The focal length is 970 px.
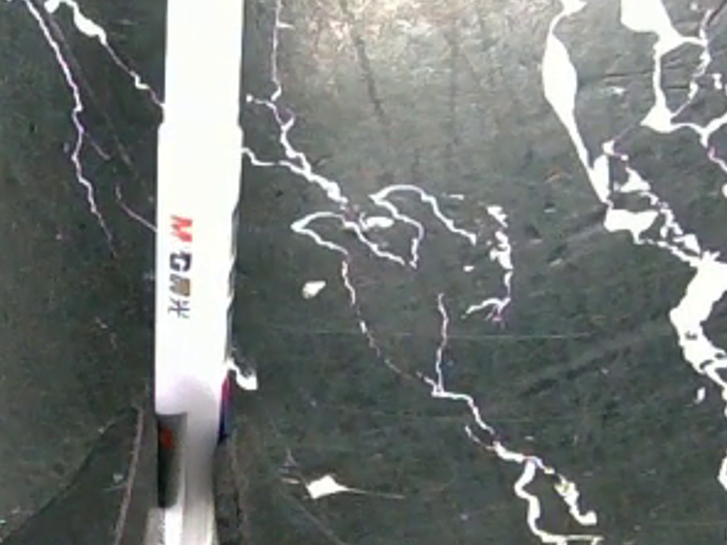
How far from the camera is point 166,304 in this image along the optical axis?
12.1 centimetres

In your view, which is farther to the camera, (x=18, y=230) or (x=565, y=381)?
(x=565, y=381)

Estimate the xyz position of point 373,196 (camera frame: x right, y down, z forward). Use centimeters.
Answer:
(0.1, -1.2, 15.4)

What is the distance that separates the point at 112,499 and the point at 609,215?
9.5 cm

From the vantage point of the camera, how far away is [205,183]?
0.367 feet

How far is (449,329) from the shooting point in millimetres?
168

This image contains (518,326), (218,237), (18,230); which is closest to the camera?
(218,237)

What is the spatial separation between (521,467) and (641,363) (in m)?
0.03

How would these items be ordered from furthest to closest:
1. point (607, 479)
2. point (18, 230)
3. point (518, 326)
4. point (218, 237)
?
point (607, 479), point (518, 326), point (18, 230), point (218, 237)

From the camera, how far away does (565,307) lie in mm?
169

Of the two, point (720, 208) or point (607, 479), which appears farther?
point (607, 479)

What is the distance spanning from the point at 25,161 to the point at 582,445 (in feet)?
0.37

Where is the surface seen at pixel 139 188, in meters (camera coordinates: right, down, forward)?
(-0.034, -0.013, 0.146)

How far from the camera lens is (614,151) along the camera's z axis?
157 mm

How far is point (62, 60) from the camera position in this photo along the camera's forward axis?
0.442 feet

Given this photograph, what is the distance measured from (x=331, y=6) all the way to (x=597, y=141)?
0.05 meters

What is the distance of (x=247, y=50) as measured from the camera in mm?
139

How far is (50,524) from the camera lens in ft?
0.31

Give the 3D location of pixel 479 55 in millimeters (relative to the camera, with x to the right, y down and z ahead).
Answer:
(16, -31, 145)

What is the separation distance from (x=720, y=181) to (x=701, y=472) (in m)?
0.06

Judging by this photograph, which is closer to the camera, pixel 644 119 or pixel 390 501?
pixel 644 119

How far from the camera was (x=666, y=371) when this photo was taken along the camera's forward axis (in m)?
0.18

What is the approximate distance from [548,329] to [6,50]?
99 mm
